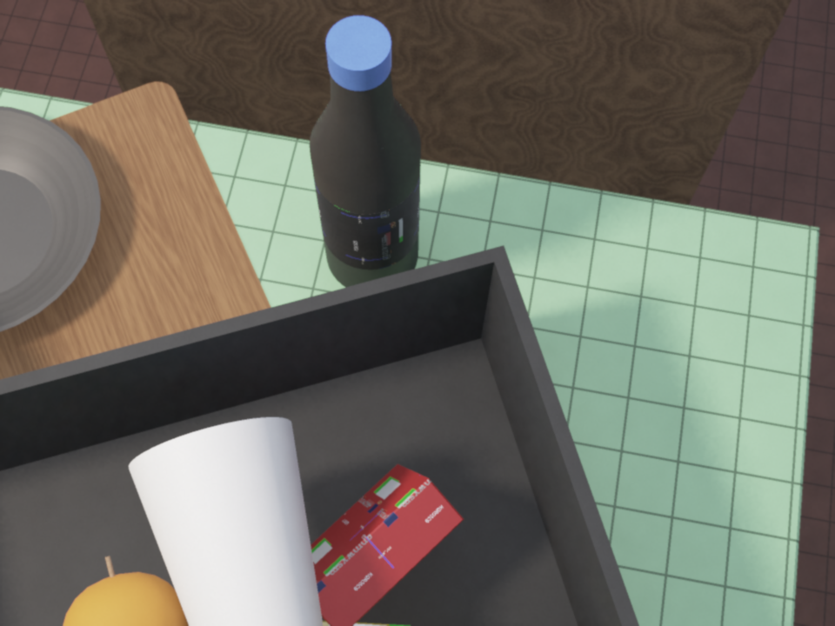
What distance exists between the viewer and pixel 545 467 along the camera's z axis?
0.620 meters

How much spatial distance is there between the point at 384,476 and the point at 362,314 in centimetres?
11.6

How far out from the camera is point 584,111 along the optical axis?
1.233 m

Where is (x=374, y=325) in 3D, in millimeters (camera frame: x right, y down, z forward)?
(-24, 7, 643)

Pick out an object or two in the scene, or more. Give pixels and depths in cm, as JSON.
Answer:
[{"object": "box", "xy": [378, 543], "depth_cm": 59.0}]

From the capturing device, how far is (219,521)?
53.3 cm

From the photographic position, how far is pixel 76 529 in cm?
67.1

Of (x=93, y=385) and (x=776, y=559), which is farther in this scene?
(x=776, y=559)

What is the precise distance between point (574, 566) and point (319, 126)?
0.271m

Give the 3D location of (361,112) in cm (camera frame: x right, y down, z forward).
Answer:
(-2.7, -9.7, 55.5)

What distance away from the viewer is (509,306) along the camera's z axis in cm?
60.1

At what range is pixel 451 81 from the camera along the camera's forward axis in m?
1.227

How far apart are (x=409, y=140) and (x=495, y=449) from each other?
0.666 feet

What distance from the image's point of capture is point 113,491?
0.679 meters

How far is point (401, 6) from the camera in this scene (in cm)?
112.2

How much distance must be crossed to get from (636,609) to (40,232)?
440mm

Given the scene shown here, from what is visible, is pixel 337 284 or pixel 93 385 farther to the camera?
pixel 337 284

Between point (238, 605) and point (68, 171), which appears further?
point (68, 171)
